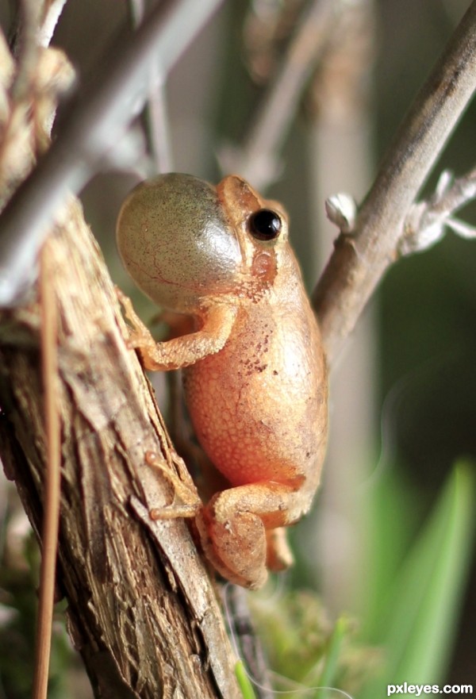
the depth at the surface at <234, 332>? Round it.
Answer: 7 cm
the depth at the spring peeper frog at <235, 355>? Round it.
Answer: 7 cm
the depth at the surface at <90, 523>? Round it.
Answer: 6 cm
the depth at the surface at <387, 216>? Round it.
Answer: 7 cm
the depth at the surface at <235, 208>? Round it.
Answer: 7 cm
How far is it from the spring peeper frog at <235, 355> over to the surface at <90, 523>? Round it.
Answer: 2 cm
